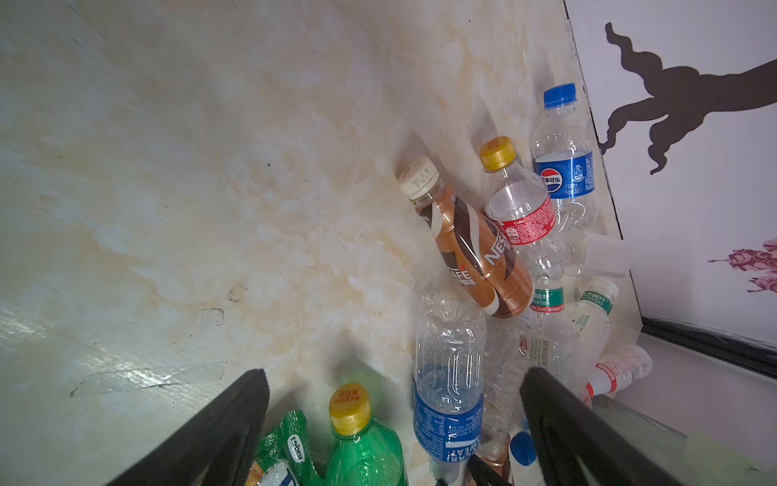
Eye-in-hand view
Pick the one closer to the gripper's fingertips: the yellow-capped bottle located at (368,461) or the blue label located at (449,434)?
yellow-capped bottle
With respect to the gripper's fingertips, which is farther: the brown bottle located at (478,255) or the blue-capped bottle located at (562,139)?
blue-capped bottle
